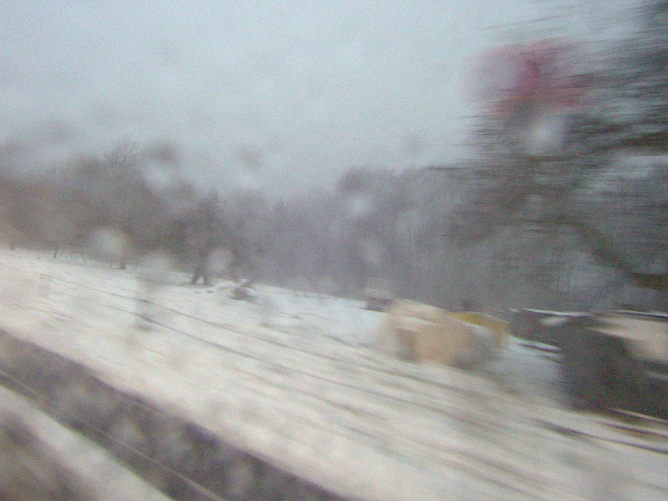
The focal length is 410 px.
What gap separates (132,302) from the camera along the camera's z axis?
891 centimetres

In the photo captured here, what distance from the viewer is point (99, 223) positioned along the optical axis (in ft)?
88.4

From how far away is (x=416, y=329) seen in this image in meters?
8.11

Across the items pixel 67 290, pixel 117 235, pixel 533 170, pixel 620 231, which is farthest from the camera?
pixel 117 235

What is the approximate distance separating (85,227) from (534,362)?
26.1m

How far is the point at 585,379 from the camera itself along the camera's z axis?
6.05 metres

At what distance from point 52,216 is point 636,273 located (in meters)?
36.7

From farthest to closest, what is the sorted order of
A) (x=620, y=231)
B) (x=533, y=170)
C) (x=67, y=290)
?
(x=67, y=290) > (x=620, y=231) > (x=533, y=170)

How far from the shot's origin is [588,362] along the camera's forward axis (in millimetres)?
6099

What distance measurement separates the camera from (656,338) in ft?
19.3

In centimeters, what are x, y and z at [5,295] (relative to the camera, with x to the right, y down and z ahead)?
(-534, 71, 644)

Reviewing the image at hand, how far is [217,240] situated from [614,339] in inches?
800

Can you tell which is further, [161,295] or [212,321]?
[161,295]

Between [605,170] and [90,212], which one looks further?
[90,212]

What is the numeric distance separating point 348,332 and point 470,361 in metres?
3.91

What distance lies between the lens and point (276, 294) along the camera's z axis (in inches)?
1054

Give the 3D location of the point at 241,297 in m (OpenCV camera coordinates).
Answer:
(-3.84, 1.88, 16.85)

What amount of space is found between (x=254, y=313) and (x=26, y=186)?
1327 inches

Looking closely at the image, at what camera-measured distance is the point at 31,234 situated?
3313cm

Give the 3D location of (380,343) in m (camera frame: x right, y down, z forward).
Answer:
(1.00, 1.93, 8.89)

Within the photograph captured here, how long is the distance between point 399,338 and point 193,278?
61.4 feet

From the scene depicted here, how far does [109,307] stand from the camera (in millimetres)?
7039

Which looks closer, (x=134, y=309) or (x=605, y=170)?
(x=605, y=170)
